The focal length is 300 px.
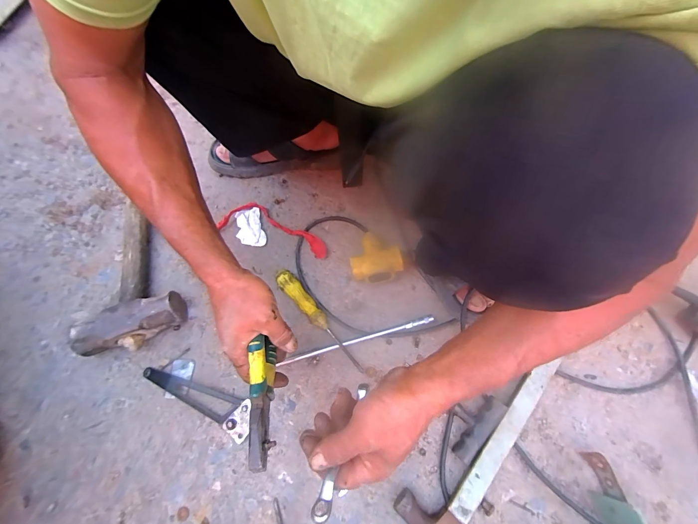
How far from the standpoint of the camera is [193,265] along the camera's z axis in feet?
1.047

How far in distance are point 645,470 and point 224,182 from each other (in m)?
0.816

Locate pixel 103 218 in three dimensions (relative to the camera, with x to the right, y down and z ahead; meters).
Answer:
(-0.464, -0.082, 0.564)

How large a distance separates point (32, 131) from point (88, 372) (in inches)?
23.04

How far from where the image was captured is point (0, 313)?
49.5cm

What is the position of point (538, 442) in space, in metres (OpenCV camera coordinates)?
(0.270, 0.257, 0.425)

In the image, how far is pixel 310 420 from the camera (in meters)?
0.430

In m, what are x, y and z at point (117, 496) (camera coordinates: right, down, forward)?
(-0.304, 0.307, 0.392)

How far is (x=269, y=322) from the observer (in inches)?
12.76

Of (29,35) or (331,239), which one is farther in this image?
(29,35)

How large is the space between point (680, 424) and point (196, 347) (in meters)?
0.732

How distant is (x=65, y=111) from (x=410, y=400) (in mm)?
923

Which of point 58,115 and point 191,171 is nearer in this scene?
point 191,171

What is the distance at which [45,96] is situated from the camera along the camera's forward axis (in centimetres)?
67.1

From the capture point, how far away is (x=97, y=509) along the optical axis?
386mm

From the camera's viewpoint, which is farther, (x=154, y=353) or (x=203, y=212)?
(x=154, y=353)

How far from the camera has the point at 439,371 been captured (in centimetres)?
28.2

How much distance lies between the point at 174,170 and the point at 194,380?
0.306 metres

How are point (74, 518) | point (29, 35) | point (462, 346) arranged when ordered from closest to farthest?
point (462, 346), point (74, 518), point (29, 35)

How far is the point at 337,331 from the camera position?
18.43 inches

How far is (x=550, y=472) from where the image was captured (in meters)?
0.410

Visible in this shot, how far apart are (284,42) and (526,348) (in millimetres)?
342

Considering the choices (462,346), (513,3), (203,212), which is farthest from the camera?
(203,212)
